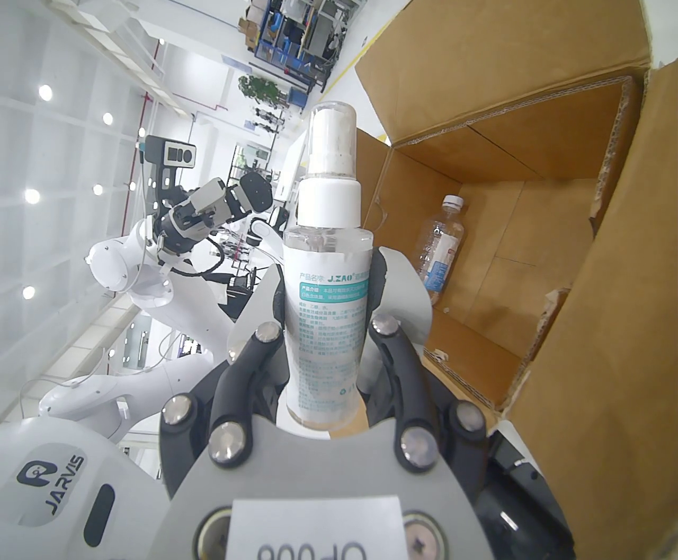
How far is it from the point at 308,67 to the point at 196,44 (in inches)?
87.69

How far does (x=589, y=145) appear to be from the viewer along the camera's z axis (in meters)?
0.21

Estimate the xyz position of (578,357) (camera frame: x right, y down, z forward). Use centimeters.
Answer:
(12.7, 4.5, 12.1)

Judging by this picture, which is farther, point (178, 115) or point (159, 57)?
point (178, 115)

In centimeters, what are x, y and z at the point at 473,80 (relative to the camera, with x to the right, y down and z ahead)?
(13.0, -17.2, 21.8)

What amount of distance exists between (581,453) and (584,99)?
8.75 inches

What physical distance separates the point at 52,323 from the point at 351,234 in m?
7.28

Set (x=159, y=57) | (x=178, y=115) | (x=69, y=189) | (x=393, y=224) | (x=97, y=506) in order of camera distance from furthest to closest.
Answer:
(x=178, y=115) > (x=159, y=57) > (x=69, y=189) > (x=393, y=224) > (x=97, y=506)

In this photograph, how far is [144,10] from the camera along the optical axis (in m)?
4.06

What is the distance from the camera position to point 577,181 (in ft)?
0.90

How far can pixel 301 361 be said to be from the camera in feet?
0.36

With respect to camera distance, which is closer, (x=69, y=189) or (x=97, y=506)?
(x=97, y=506)

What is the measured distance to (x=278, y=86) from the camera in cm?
539.5

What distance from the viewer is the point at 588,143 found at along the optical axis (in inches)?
8.12

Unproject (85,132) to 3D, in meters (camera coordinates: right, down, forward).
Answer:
(-4.737, -2.660, 4.572)

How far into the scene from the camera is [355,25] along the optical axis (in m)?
3.54

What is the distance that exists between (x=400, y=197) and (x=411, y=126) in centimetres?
11.4

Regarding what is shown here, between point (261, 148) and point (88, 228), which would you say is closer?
point (88, 228)

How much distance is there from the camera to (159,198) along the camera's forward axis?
1.135 ft

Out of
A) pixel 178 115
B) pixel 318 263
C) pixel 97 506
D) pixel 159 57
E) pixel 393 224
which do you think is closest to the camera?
pixel 318 263

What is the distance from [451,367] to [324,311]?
0.17 m

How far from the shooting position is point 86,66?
417.0 centimetres

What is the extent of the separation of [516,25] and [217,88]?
780.9 centimetres
